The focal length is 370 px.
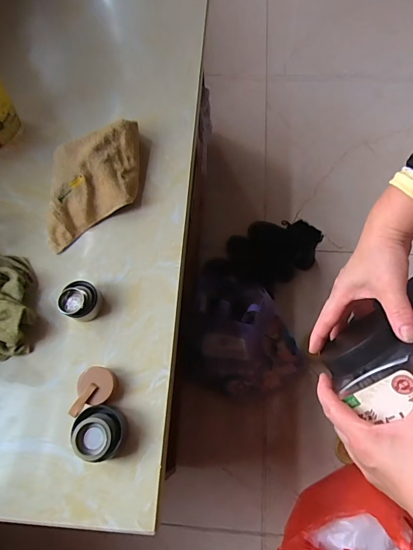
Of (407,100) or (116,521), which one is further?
(407,100)

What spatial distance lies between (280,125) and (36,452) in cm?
135.0

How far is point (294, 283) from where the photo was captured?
1174mm

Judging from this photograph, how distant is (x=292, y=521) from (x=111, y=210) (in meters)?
0.81

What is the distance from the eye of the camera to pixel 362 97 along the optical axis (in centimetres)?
146.2

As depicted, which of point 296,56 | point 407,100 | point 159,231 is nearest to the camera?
point 159,231

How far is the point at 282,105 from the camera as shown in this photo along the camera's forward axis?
148.2cm

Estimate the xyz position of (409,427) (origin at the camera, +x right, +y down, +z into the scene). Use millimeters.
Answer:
(154, 116, 281)

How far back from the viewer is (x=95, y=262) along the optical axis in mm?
674

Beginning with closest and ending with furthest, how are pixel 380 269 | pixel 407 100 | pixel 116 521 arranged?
pixel 380 269, pixel 116 521, pixel 407 100

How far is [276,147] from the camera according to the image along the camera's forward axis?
141.9 centimetres

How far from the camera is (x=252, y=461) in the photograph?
0.97 metres

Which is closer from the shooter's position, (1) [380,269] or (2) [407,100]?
(1) [380,269]

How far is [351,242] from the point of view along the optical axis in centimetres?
120.7

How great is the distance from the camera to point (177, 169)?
735 mm

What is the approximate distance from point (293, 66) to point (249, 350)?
1.27m

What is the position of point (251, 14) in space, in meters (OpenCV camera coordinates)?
(0.197, -1.139, 1.618)

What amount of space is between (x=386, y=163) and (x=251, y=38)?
792 mm

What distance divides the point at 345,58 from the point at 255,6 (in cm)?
46.2

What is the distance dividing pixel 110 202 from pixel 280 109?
3.498 feet

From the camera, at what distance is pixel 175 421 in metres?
0.97

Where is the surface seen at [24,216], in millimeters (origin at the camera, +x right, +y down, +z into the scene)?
(-352, -114, 716)
